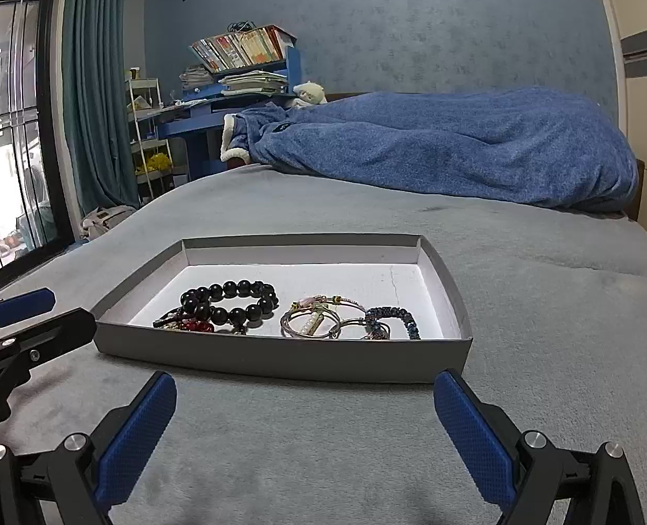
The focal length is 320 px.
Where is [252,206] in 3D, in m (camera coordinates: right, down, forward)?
(-0.152, -0.123, 0.676)

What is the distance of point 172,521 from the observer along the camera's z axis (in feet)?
0.340

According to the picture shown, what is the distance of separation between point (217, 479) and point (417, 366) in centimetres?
13.5

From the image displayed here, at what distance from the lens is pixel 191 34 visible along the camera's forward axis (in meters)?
1.716

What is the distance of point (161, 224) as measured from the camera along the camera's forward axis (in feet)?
1.894

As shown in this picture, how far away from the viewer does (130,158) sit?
1.845m

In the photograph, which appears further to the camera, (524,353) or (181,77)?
(181,77)

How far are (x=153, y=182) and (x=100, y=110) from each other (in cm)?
69.7

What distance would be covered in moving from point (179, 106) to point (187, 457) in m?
1.758

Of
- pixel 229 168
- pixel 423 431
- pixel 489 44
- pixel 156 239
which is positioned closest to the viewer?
pixel 423 431

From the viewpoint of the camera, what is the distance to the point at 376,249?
0.361m

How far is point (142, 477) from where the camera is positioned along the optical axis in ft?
0.407

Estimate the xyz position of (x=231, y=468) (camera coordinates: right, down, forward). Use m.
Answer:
(-0.047, 0.108, 0.139)

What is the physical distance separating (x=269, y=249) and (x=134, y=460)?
316mm

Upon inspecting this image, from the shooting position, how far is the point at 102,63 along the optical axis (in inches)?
55.47

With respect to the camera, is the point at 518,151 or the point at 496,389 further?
the point at 518,151

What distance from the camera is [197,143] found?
187.9 centimetres

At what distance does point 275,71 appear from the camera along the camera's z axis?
1.553 m

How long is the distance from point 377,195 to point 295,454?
697 millimetres

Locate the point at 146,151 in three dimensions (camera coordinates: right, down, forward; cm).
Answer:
(-124.9, -82.2, 195.4)

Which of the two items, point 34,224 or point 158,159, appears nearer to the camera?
point 34,224

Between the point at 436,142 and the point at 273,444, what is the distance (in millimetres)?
930

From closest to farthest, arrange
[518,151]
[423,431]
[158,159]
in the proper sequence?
[423,431]
[518,151]
[158,159]
